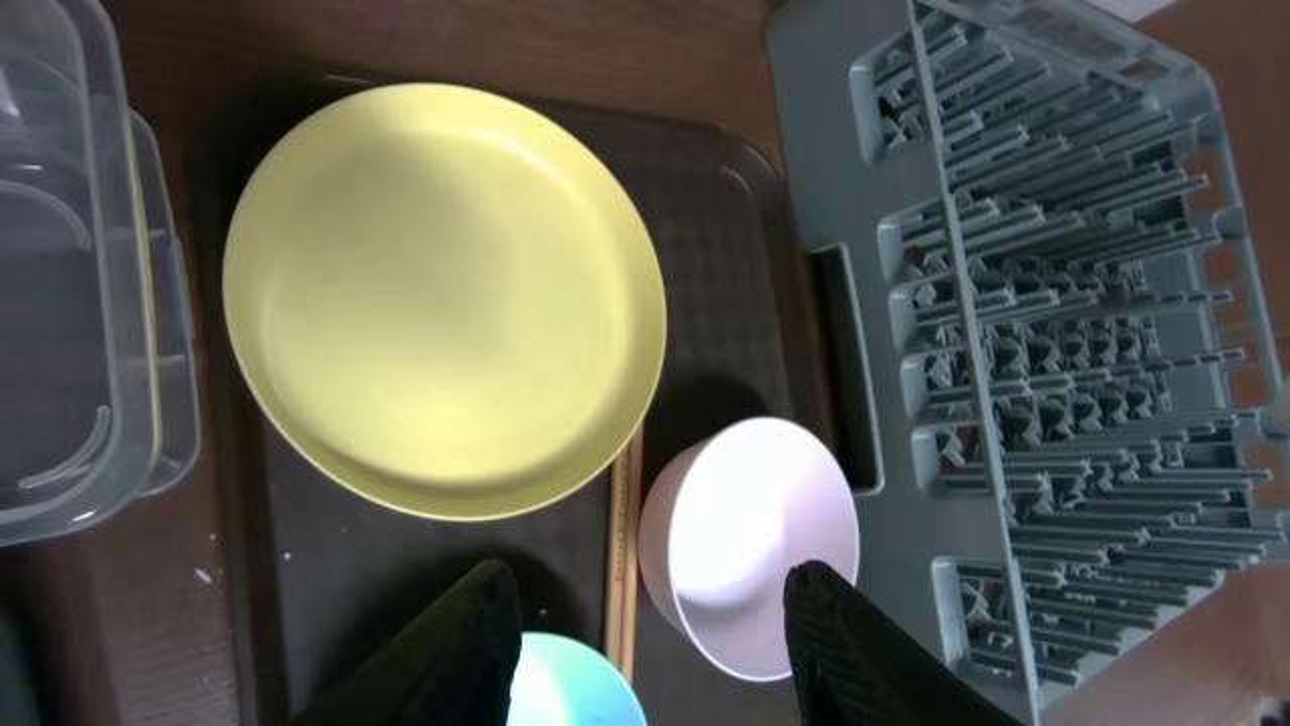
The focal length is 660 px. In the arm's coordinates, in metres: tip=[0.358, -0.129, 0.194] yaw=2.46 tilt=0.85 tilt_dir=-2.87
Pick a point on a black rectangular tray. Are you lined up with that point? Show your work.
Black rectangular tray: at (343, 563)
Going straight down, the gripper lands at: (370, 534)
Error right in the picture ≈ -0.008 m
Error up in the picture ≈ -0.011 m
Picture right, in the arm's axes = (cos(yaw), sin(yaw)) = (cos(2.46), sin(2.46)) = (-0.777, 0.630)
Picture up, in the arm's axes = (-sin(yaw), cos(yaw)) = (-0.630, -0.777)
Move = error right * picture right + error up * picture up = -0.008 * (-0.777, 0.630) + (-0.011) * (-0.630, -0.777) = (0.013, 0.004) m
Target = tip + move = (0.358, -0.129) + (0.013, 0.004) = (0.371, -0.125) m
Length of the move = sqrt(0.013^2 + 0.004^2) = 0.014 m
Lined up (within 0.02 m)? 0.014 < 0.02, so yes
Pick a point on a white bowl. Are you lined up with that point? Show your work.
White bowl: at (750, 505)
Going straight down, the gripper lands at: (370, 534)
Error right in the picture ≈ 0.190 m
Error up in the picture ≈ 0.012 m
Picture right, in the arm's axes = (cos(yaw), sin(yaw)) = (cos(2.46), sin(2.46)) = (-0.777, 0.630)
Picture up, in the arm's axes = (-sin(yaw), cos(yaw)) = (-0.630, -0.777)
Move = error right * picture right + error up * picture up = 0.190 * (-0.777, 0.630) + 0.012 * (-0.630, -0.777) = (-0.155, 0.110) m
Target = tip + move = (0.358, -0.129) + (-0.155, 0.110) = (0.203, -0.019) m
Length of the move = sqrt((-0.155)^2 + 0.110^2) = 0.190 m
Lined up (within 0.02 m)? 0.190 >= 0.02, so no
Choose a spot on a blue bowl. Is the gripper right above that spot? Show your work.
Blue bowl: at (571, 692)
Going straight down, the gripper lands at: (370, 534)
Error right in the picture ≈ 0.081 m
Error up in the picture ≈ -0.065 m
Picture right, in the arm's axes = (cos(yaw), sin(yaw)) = (cos(2.46), sin(2.46)) = (-0.777, 0.630)
Picture up, in the arm's axes = (-sin(yaw), cos(yaw)) = (-0.630, -0.777)
Move = error right * picture right + error up * picture up = 0.081 * (-0.777, 0.630) + (-0.065) * (-0.630, -0.777) = (-0.022, 0.102) m
Target = tip + move = (0.358, -0.129) + (-0.022, 0.102) = (0.336, -0.027) m
Length of the move = sqrt((-0.022)^2 + 0.102^2) = 0.104 m
Lined up (within 0.02 m)? 0.104 >= 0.02, so no
